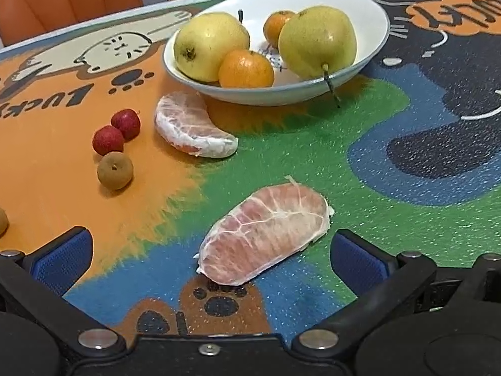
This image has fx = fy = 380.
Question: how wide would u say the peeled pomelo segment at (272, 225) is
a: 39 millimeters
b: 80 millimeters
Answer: a

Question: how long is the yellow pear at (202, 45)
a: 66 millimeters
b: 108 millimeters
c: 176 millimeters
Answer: a

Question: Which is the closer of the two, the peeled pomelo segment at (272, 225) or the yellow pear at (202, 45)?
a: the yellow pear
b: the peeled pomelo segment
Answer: b

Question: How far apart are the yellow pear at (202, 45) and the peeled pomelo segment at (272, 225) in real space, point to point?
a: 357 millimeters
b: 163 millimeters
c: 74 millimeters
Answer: b

